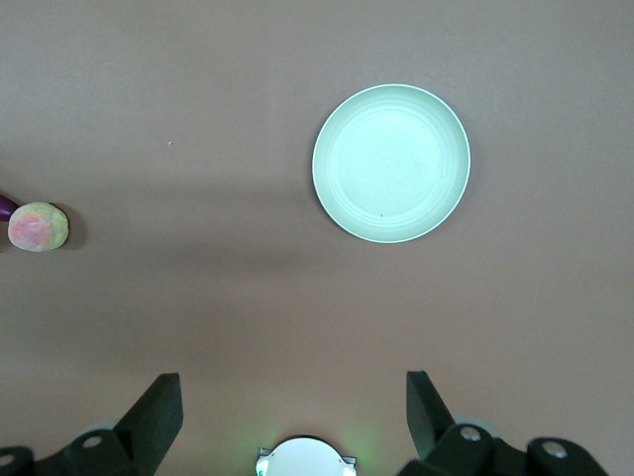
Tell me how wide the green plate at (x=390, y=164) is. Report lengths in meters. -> I'd say 0.232 m.
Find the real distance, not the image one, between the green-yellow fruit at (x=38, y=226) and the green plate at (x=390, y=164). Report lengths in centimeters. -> Straight line: 53.9 cm.
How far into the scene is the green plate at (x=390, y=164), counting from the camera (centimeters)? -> It's roughly 57.0 cm from the lens.
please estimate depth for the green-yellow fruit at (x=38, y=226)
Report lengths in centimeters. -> The green-yellow fruit at (x=38, y=226) sits about 57.3 cm away.
